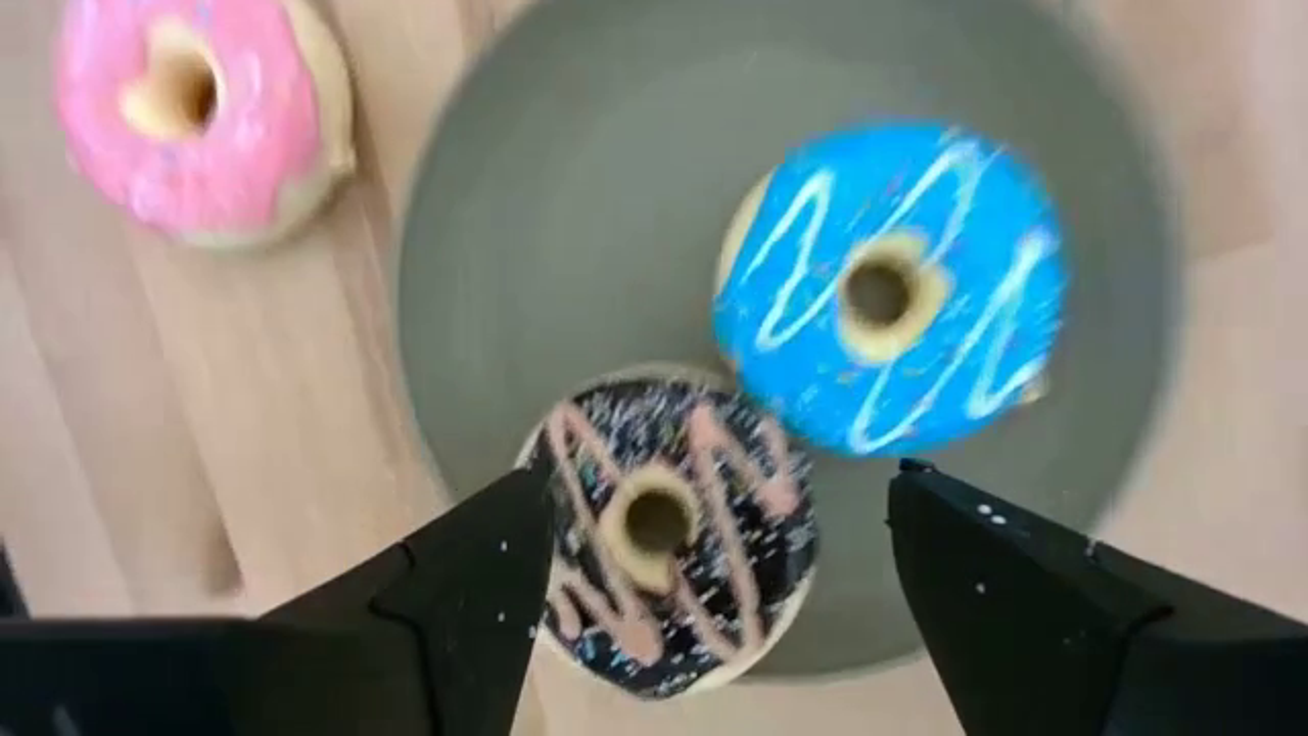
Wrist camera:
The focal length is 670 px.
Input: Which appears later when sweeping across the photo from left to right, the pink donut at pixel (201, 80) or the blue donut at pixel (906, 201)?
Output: the blue donut
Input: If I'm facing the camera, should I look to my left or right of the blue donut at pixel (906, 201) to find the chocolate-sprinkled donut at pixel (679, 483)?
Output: right
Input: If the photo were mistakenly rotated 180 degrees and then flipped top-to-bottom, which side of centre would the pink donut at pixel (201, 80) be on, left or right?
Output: right
